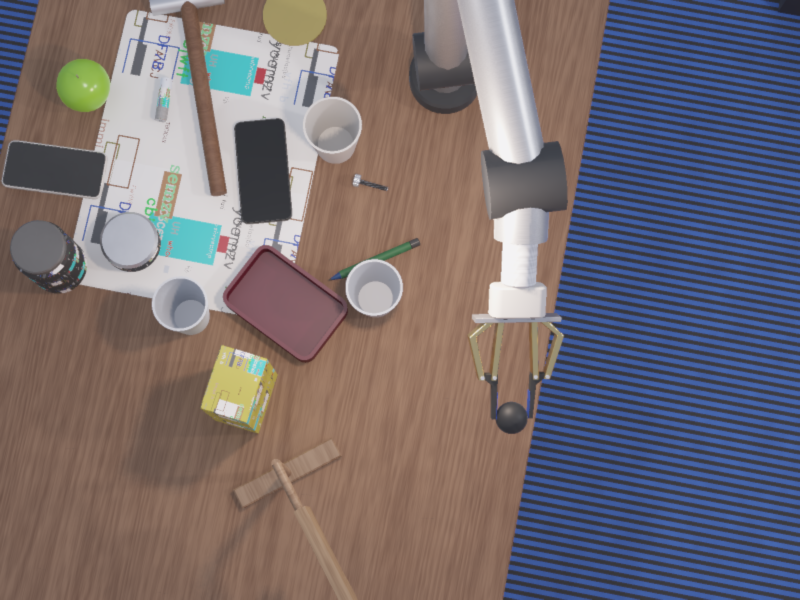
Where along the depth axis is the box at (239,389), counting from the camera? 6.6 feet.
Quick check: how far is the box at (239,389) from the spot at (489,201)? 1.6 feet.
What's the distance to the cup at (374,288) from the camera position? 7.2 feet.
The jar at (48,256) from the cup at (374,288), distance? 1.5 feet.
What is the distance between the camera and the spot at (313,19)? 7.4 feet.
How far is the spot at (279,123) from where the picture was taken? 7.3 feet.
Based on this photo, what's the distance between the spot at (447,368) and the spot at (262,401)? 0.9 feet.
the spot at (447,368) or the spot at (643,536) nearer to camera The spot at (447,368).
